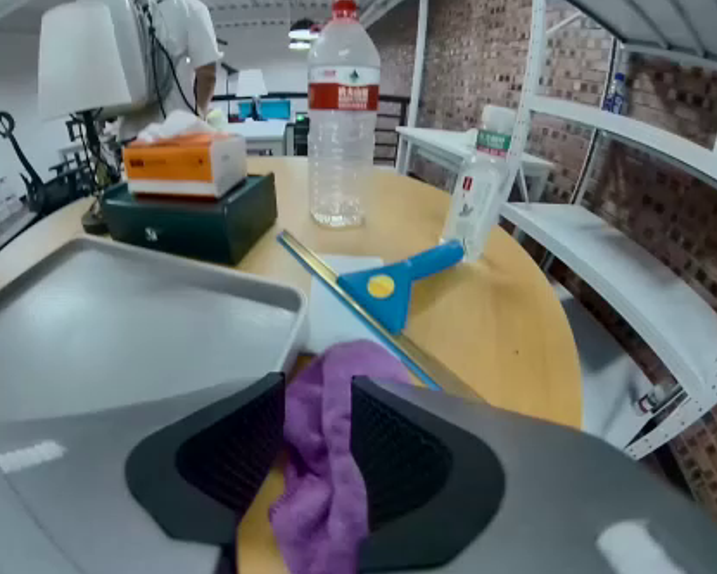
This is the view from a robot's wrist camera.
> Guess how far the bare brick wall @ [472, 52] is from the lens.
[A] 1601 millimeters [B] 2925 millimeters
[A] 1601 millimeters
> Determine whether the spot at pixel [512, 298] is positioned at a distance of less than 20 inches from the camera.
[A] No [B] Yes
[B] Yes
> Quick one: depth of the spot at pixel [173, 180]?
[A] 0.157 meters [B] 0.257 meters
[B] 0.257 meters
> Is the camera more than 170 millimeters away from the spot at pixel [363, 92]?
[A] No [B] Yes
[B] Yes
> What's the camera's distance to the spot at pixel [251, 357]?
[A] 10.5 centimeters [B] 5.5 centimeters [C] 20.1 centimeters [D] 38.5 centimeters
[C] 20.1 centimeters
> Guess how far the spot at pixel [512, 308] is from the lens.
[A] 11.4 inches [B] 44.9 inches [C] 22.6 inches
[A] 11.4 inches
